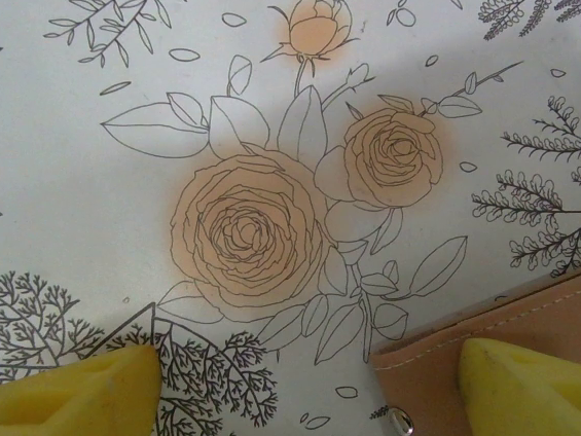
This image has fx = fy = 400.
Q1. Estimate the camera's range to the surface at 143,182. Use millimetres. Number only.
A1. 99

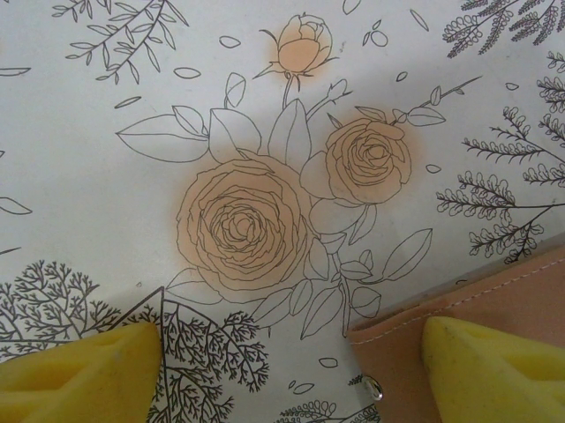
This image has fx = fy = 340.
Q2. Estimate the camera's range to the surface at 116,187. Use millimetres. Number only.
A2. 97

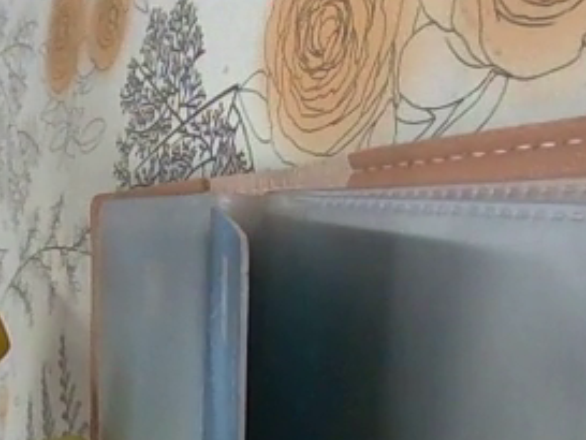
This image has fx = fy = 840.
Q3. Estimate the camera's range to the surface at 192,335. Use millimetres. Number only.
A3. 135

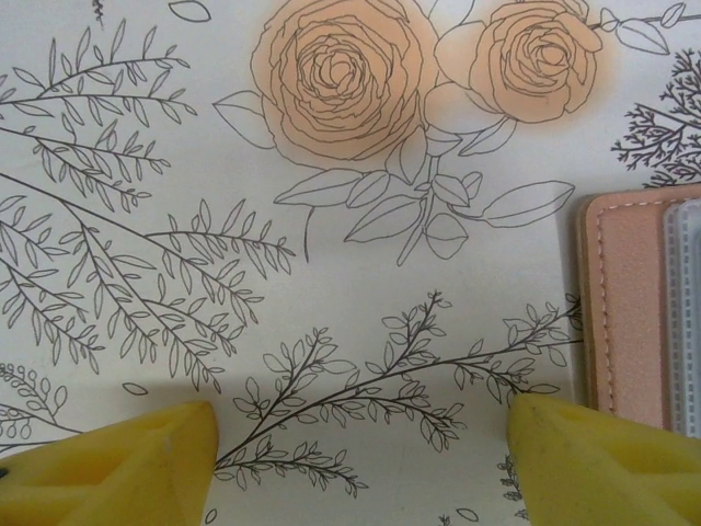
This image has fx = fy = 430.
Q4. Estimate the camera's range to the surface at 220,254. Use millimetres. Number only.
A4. 94

